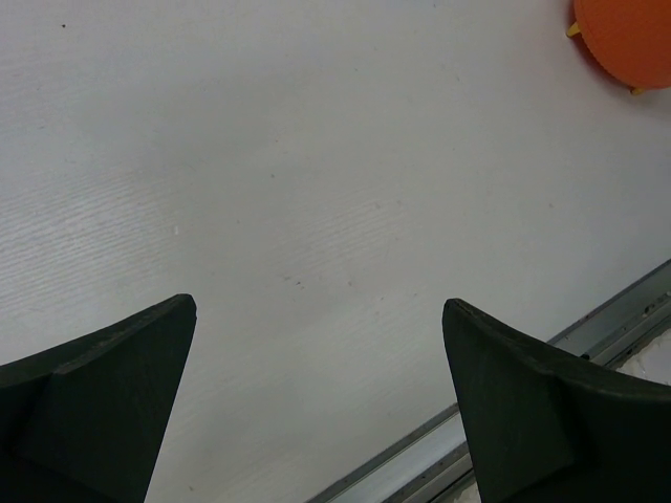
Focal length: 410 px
> what depth is the spot at pixel (294, 373) at
[A] 252 millimeters
[B] 940 millimeters
[C] 487 millimeters
[D] 131 millimeters
[A] 252 millimeters
> what depth is the spot at pixel (278, 365) at
[A] 125 millimeters
[B] 503 millimeters
[C] 250 millimeters
[C] 250 millimeters
> what depth is the spot at pixel (143, 123) at
[A] 122 millimeters
[B] 252 millimeters
[C] 519 millimeters
[B] 252 millimeters
> what depth is the spot at pixel (646, 31) at
[A] 75 millimeters
[B] 333 millimeters
[C] 159 millimeters
[B] 333 millimeters
> what depth is the spot at pixel (536, 439) at
[A] 115 millimeters
[B] 81 millimeters
[B] 81 millimeters
> what depth is the spot at pixel (56, 474) at
[A] 166 millimeters
[B] 16 millimeters
[C] 36 millimeters
[D] 77 millimeters
[D] 77 millimeters
> At what distance from the camera does the spot at pixel (575, 333) appear?
[A] 325 millimeters
[B] 528 millimeters
[A] 325 millimeters
